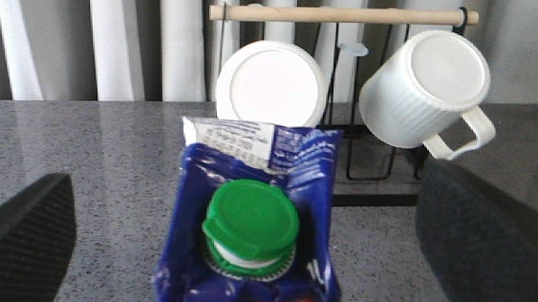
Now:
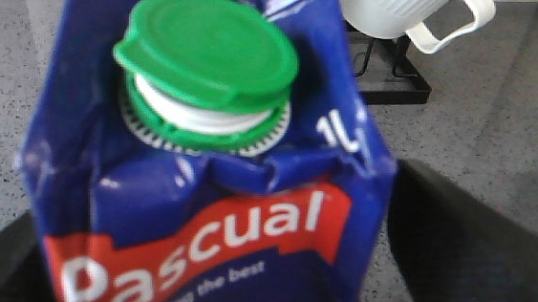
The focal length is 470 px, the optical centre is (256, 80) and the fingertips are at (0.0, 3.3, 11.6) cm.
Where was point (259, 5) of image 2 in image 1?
[286, 178]
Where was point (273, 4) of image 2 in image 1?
[295, 180]
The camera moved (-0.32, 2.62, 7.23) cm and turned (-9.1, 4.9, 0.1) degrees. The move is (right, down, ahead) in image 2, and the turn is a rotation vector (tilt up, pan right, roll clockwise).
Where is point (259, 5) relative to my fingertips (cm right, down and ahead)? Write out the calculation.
Match in image 1: (286, 178)
Lens distortion: small
Without the rotation = (286, 178) rotated by (9.1, -4.9, -0.1) degrees = (246, 102)
Parallax in y = 102 - 5 = 97 px
Pixels from centre = 102 - 80 = 22 px
Depth = (focal length * move down - pixels from centre * move ahead) / parallax = (470 * 2.62 - 22 * 7.23) / 97 = (1231.4 - 159.06) / 97 = 1072.34 / 97 = 11.1 cm
Right of the camera = (x - centre x) * depth / focal length = (259 - 256) * 11.1 / 470 = 0.1 cm
Down from the camera = (y - centre y) * depth / focal length = (5 - 80) * 11.1 / 470 = -1.8 cm
From the fingertips = (right, down, depth) - fingertips = (0.1, -1.8, 11.1) - (0.0, 3.3, 11.6) = (0.1, -5.1, -0.5) cm
Between the fingers? no
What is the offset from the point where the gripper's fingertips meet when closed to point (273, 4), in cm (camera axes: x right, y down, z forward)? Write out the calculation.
Match in image 1: (295, 180)
Lens distortion: small
Without the rotation = (295, 180) rotated by (9.1, -4.9, -0.1) degrees = (254, 104)
Parallax in y = 104 - 4 = 100 px
Pixels from centre = 104 - 80 = 24 px
Depth = (focal length * move down - pixels from centre * move ahead) / parallax = (470 * 2.62 - 24 * 7.23) / 100 = (1231.4 - 173.52) / 100 = 1057.88 / 100 = 10.6 cm
Right of the camera = (x - centre x) * depth / focal length = (273 - 256) * 10.6 / 470 = 0.4 cm
Down from the camera = (y - centre y) * depth / focal length = (4 - 80) * 10.6 / 470 = -1.7 cm
From the fingertips = (right, down, depth) - fingertips = (0.4, -1.7, 10.6) - (0.0, 3.3, 11.6) = (0.4, -5.0, -1.0) cm
Between the fingers? no
